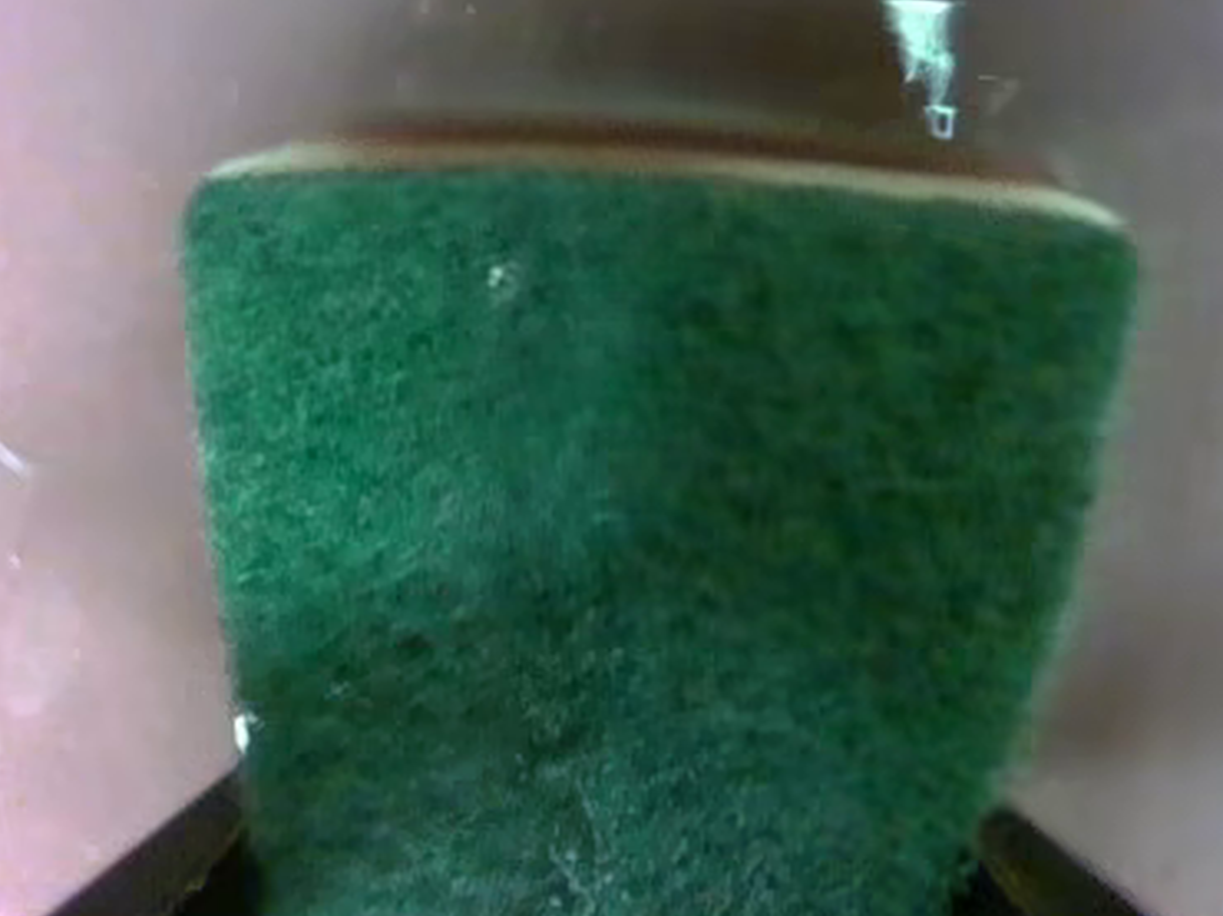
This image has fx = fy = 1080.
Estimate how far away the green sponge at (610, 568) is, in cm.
6.7
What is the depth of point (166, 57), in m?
0.09
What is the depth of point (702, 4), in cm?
8.3
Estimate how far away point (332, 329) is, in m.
0.06
